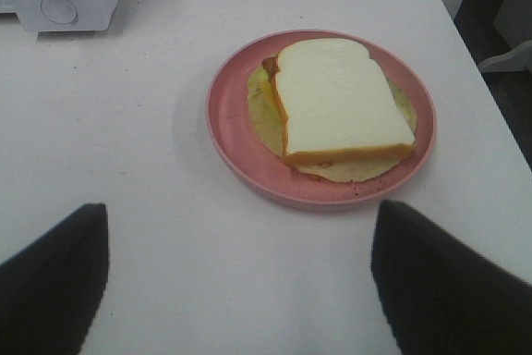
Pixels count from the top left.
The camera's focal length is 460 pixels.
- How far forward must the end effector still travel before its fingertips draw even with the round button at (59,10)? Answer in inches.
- 15.8 inches forward.
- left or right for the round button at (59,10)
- Easy: left.
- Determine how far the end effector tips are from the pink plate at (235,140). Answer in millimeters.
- I'd put it at 312 millimeters.
